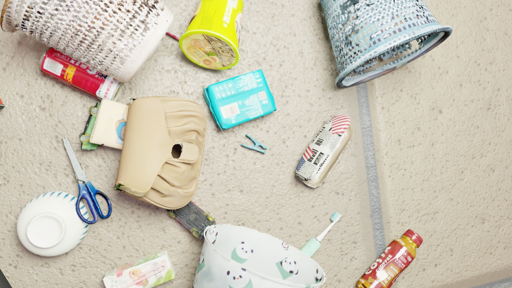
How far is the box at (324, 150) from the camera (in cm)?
75.5
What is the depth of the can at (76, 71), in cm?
66.3
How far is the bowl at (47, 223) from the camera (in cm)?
65.2
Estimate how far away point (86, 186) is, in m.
0.679
